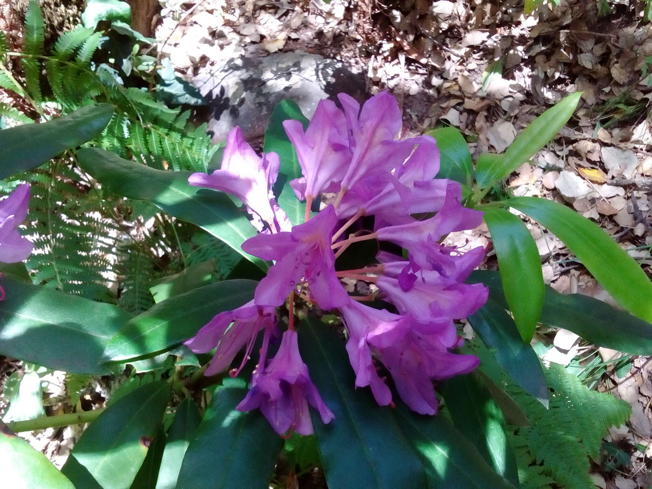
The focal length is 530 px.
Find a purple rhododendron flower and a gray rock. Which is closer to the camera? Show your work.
Purple rhododendron flower: pixel (433, 232), depth ≈ 24.3 cm
Gray rock: pixel (270, 86), depth ≈ 67.7 cm
Compare the depths: 24.3 < 67.7
Closer to the camera: purple rhododendron flower
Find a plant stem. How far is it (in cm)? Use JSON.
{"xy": [55, 420], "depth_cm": 32.2}
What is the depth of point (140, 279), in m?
0.484
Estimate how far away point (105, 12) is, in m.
0.582
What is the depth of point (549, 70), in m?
0.726
